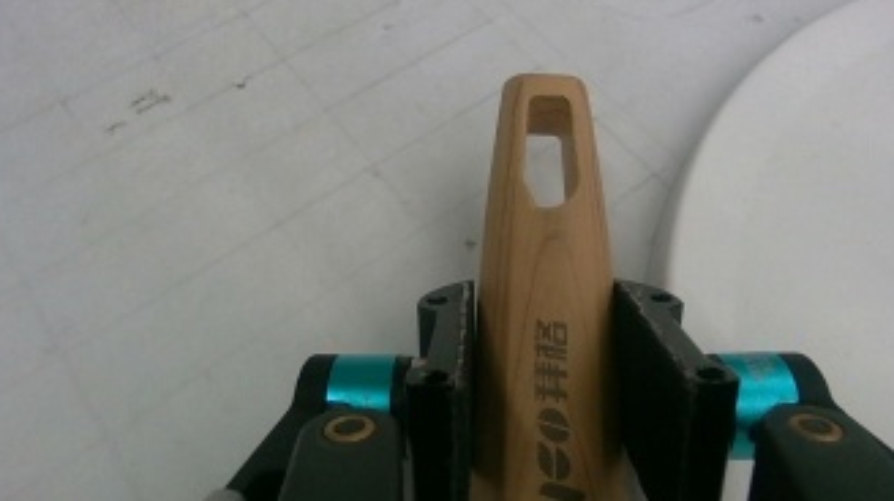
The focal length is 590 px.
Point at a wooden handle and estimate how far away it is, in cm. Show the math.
Position in the image: (541, 363)
Opposite edges: (481, 355), (609, 355)
Size in the image = 609 - 481 = 128 px
True size ~ 1.9 cm
Depth = focal length * true size / size in the image = 590 * 1.9 / 128 = 8.8 cm
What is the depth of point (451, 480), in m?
0.07
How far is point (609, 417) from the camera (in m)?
0.08
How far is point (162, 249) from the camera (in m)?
0.12
